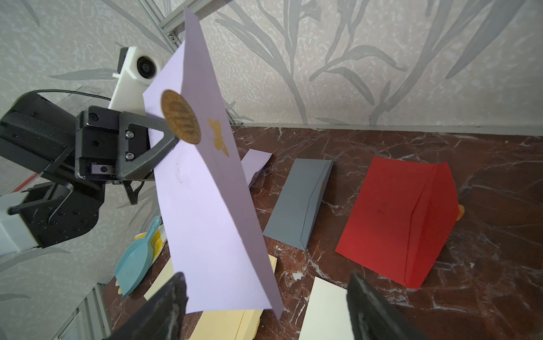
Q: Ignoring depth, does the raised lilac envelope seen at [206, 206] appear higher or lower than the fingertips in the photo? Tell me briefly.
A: The raised lilac envelope seen at [206, 206] is higher in the photo.
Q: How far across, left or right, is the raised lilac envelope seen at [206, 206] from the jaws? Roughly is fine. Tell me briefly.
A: About 47 mm left, I think.
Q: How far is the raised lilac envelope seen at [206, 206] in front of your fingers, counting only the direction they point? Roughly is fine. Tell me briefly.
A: 58 mm more.
